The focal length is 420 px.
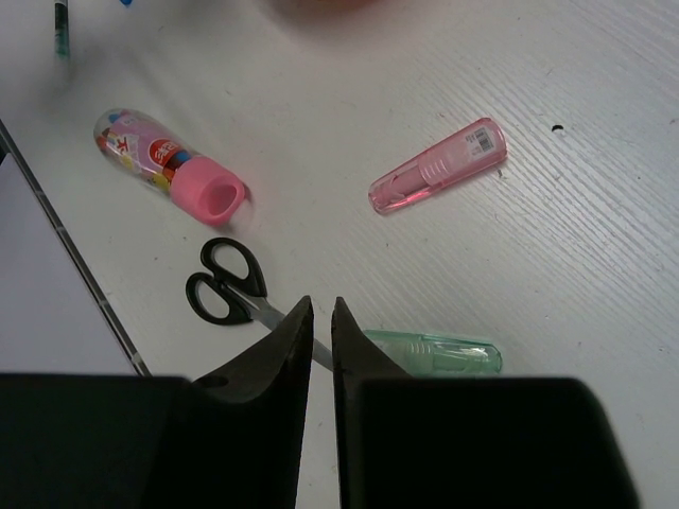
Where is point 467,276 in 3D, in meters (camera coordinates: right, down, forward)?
(0.075, 0.009, 0.244)

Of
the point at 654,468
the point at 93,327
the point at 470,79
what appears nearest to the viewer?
the point at 654,468

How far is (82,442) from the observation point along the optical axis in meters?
0.030

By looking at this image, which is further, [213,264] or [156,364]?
[156,364]

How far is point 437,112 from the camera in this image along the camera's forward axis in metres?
0.256

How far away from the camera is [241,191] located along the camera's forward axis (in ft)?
0.968

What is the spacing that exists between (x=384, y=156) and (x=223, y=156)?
0.132 meters

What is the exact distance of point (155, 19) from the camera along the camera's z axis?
362 millimetres

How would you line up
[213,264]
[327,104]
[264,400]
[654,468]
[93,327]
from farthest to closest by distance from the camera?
[93,327] → [213,264] → [327,104] → [654,468] → [264,400]

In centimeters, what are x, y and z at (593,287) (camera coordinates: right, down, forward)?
(13.4, 1.4, 21.7)

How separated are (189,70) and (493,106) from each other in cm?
24.6

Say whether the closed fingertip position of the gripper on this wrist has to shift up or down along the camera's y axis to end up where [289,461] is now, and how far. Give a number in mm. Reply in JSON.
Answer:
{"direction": "down", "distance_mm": 29}

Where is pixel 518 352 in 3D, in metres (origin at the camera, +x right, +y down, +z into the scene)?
(0.099, 0.051, 0.230)

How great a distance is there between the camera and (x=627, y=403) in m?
0.208

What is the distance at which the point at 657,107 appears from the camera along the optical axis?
0.210 m

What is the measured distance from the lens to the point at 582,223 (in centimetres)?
22.1

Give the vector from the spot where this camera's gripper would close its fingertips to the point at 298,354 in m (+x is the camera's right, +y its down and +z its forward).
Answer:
(-0.004, 0.008, -0.042)

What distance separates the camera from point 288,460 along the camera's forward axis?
0.300 feet

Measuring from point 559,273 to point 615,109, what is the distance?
91mm

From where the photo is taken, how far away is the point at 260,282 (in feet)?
0.982

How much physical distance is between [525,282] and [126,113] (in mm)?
307

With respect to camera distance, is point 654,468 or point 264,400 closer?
point 264,400

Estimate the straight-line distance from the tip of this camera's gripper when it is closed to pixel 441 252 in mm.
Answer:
124

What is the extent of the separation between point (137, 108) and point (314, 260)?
0.739ft

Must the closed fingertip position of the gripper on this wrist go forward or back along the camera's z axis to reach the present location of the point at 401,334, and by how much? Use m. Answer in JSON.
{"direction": "forward", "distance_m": 0.103}

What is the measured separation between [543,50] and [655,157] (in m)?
0.084

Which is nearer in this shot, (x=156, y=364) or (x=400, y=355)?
(x=400, y=355)
